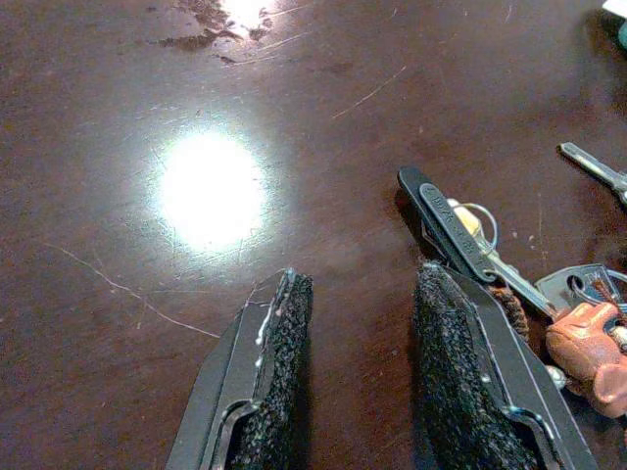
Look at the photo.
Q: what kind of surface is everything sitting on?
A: a dark brown, scratched tabletop
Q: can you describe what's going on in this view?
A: two dark gripper fingers with fuzzy black inner pads reach in from the bottom, open and with nothing between them. over on the right there's a bunch of keys with a black fob and a brown animal-shaped charm. the shiny surface reflects a bright light, and there's a wet-looking patch near the top.
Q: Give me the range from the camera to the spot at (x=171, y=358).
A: 0.104 m
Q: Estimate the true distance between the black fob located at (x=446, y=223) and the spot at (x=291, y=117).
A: 0.064 m
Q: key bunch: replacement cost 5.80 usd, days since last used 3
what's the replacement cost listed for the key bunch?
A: 5.80 usd
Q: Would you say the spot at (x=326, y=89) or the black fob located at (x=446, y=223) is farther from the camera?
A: the spot at (x=326, y=89)
